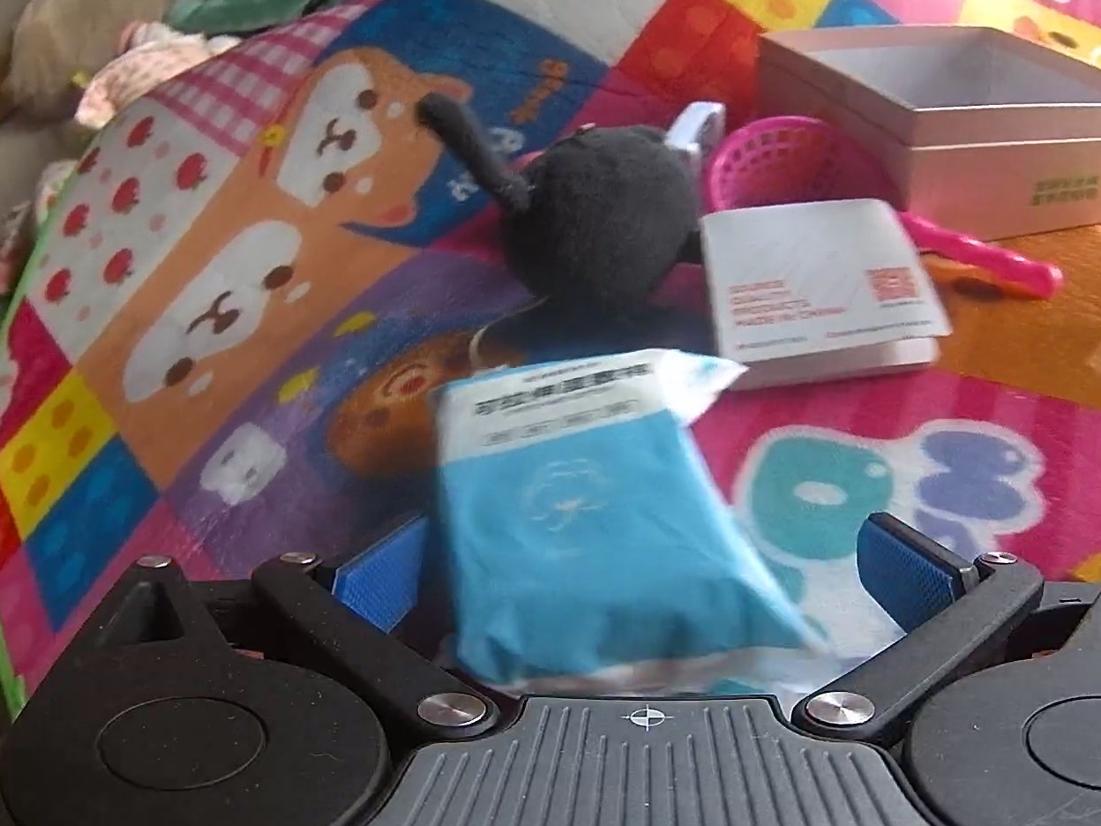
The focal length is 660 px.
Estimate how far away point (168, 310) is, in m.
0.351
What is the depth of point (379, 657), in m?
0.070
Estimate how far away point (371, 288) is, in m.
0.327
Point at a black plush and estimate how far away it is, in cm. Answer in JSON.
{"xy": [601, 214], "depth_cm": 23.5}
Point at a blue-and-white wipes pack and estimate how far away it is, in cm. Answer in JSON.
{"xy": [601, 561], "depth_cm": 12.7}
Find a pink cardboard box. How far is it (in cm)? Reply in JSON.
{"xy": [998, 135], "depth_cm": 25.4}
